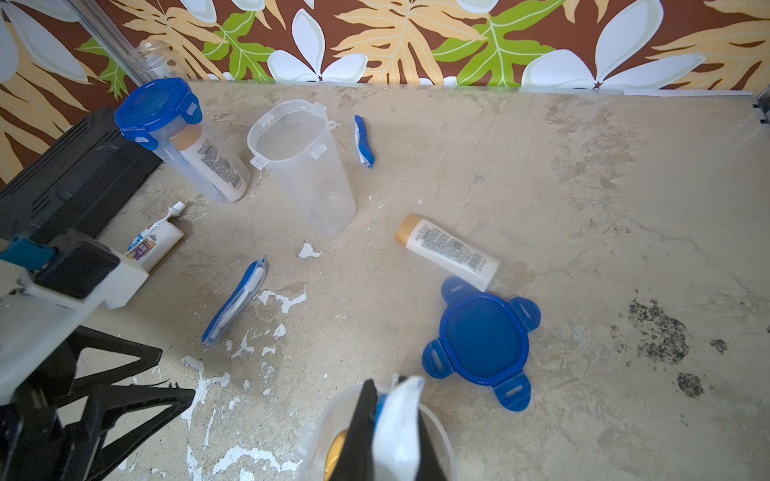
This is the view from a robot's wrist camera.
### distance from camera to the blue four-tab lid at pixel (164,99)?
approx. 30.8 cm

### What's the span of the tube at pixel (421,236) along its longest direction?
approx. 11.6 cm

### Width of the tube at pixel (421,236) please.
approx. 3.4 cm

